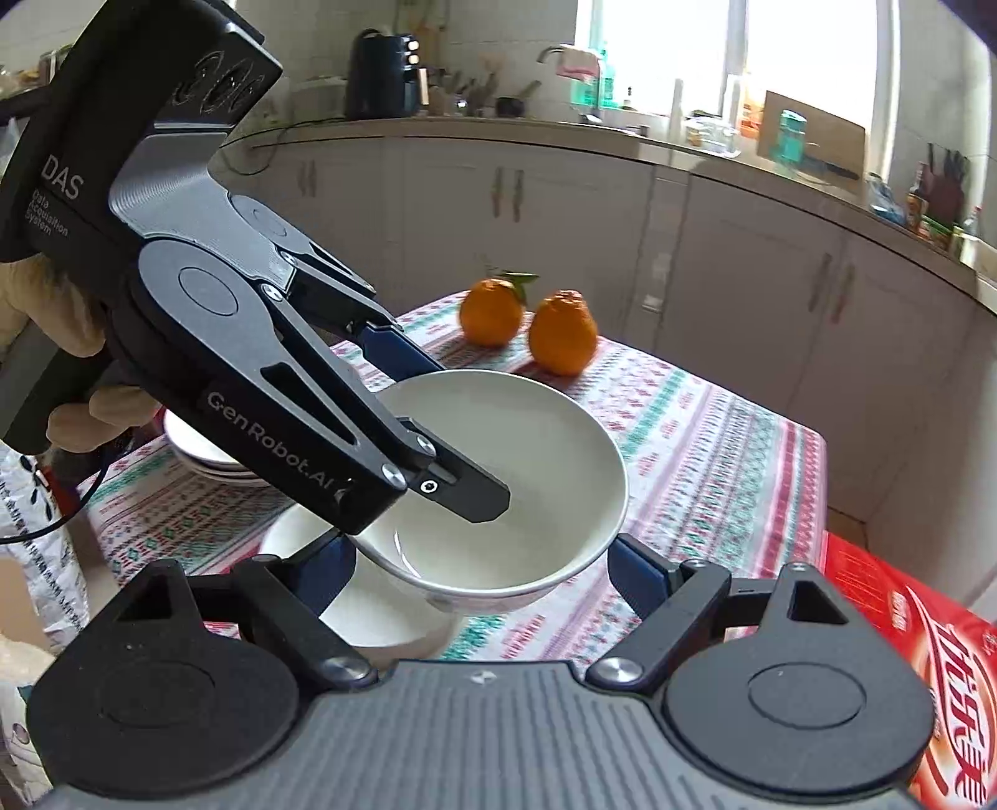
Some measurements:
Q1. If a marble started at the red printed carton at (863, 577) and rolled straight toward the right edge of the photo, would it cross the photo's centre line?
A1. No.

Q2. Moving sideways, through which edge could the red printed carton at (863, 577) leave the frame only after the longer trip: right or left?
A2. Left.

